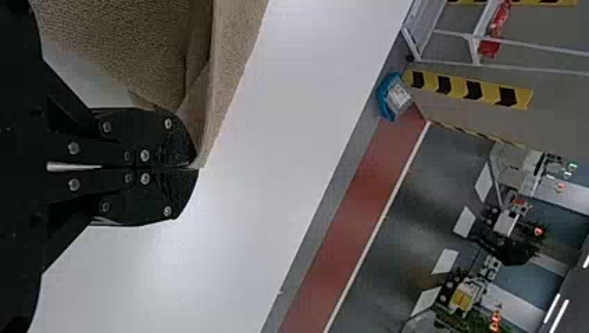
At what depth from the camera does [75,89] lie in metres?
0.220

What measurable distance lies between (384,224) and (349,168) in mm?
1177

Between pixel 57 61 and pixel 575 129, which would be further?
pixel 575 129

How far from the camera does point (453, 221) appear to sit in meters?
5.399

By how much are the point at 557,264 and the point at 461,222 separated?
726.0 cm

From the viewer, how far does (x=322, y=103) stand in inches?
16.56

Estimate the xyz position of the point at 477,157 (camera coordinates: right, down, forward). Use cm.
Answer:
(297.4, -13.0, 500.2)

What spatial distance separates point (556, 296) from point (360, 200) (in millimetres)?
11400

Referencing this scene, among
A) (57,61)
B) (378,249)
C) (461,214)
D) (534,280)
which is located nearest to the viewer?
(57,61)

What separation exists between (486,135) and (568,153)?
528mm

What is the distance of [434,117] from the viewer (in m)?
2.600

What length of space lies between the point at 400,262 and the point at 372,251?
1132 millimetres

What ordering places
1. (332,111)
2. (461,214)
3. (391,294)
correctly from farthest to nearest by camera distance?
(461,214), (391,294), (332,111)

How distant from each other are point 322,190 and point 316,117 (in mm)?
135

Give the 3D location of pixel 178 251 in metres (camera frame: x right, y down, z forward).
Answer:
(-0.134, 0.096, 0.333)

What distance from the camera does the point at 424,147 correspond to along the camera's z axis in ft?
10.143

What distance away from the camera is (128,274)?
0.979ft

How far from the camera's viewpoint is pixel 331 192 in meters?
2.081

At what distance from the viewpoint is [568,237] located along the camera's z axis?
9.896 metres

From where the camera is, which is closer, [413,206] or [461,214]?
[413,206]

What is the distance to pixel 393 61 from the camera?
2.025 m

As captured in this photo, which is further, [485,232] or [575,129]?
[485,232]

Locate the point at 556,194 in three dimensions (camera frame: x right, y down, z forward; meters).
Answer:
(8.357, 0.966, 9.702)
